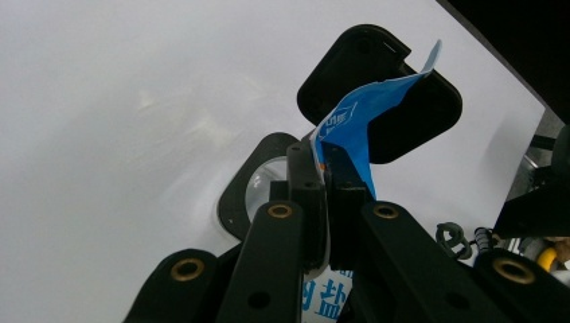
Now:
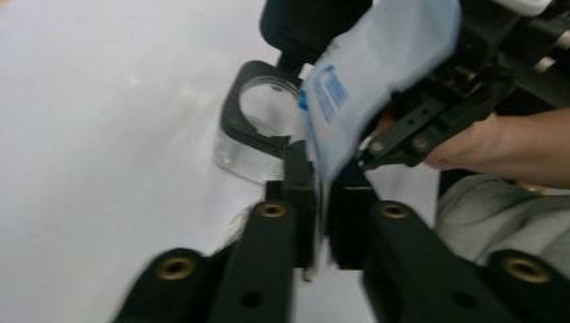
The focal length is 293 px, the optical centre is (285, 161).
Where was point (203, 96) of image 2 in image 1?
[221, 132]
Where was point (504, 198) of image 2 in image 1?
out of view
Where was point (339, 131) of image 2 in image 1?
moved
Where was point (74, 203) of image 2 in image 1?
[44, 244]
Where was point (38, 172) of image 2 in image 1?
[12, 199]
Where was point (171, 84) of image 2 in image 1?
[187, 111]
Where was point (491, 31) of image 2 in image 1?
moved
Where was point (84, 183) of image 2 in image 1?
[60, 221]
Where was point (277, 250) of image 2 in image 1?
on the gripper
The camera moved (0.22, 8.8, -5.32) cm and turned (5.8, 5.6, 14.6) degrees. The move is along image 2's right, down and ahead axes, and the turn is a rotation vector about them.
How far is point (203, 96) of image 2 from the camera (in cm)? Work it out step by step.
In image 1: (221, 132)
Lens distortion: small
With the camera's turn undone = (221, 132) rotated by (-5.8, -5.6, -14.6) degrees = (189, 182)
Parallax in y = 182 − 96 = 86 px
Pixels from centre = 182 − 161 = 21 px
Depth = (focal length × move down − pixels from centre × move ahead) / parallax = (293 × 8.8 − 21 × (-5.32)) / 86 = (2578.4 − (-111.72)) / 86 = 2690.12 / 86 = 31.3 cm
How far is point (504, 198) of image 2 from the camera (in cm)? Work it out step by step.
In image 1: out of view, so can't triangulate
Estimated depth ≈ 35.7 cm
